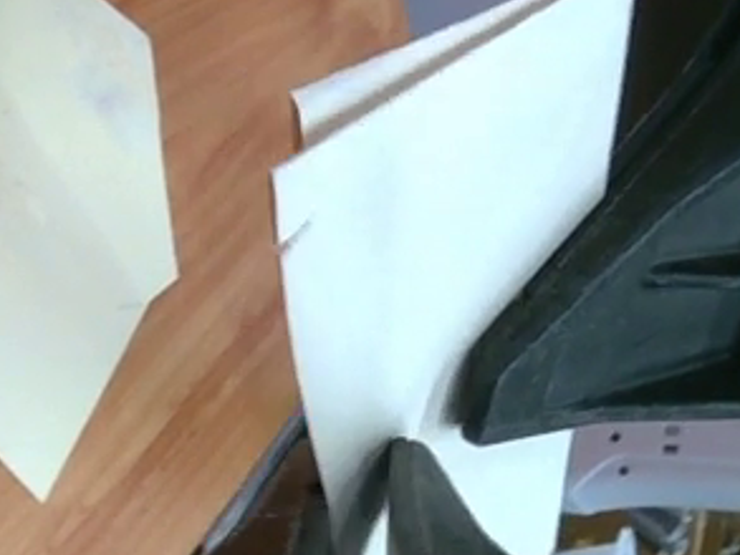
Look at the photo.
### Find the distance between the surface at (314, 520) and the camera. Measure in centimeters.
Roughly 11.1 cm

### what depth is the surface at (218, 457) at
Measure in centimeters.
Roughly 56.4 cm

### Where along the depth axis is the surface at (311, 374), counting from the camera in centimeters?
Roughly 11.4 cm

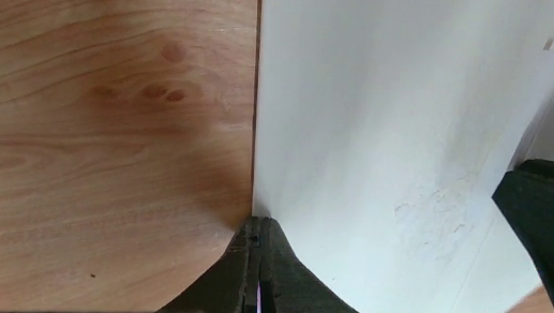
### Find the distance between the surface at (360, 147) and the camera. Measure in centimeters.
Roughly 14.3 cm

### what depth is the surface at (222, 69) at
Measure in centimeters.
Roughly 11.5 cm

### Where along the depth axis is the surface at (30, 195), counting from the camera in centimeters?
Roughly 11.6 cm

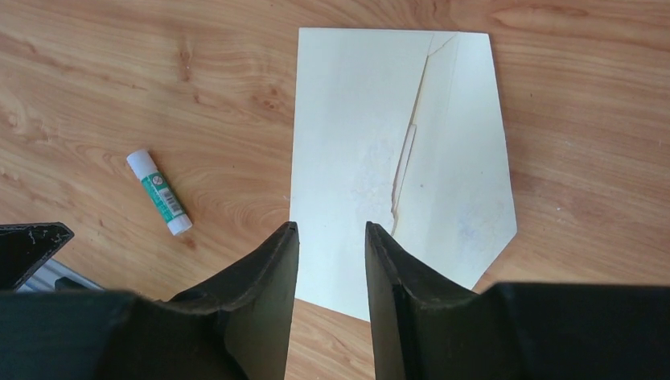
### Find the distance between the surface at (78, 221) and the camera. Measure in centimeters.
Roughly 40.4 cm

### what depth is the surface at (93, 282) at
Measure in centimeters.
Roughly 42.3 cm

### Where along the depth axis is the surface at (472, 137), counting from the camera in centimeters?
Roughly 22.3 cm

